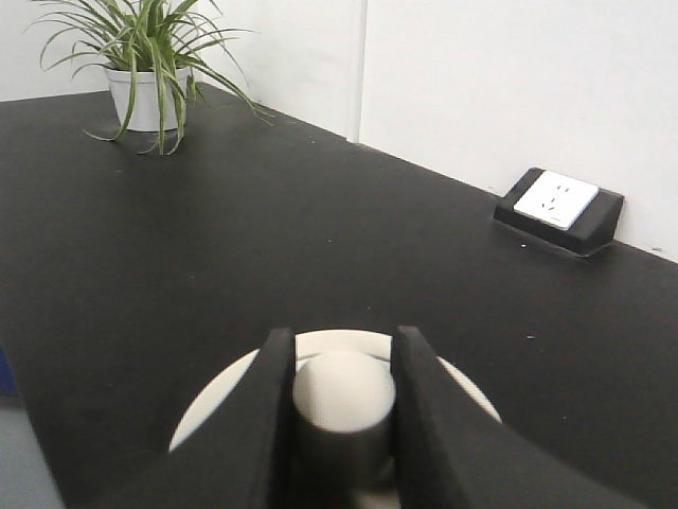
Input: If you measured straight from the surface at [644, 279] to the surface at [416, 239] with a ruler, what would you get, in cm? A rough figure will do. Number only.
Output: 29
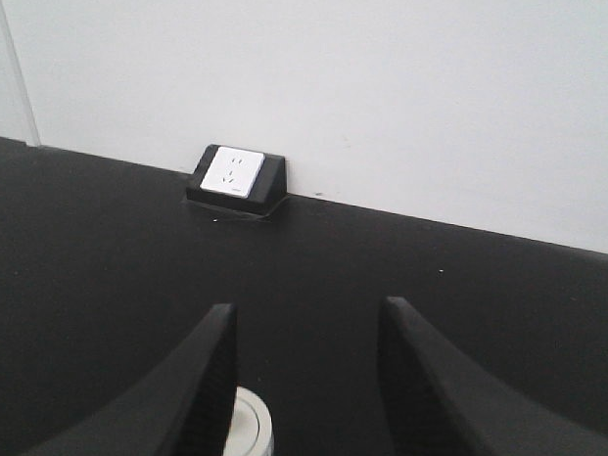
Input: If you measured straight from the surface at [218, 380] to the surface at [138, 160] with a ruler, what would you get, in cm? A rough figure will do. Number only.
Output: 91
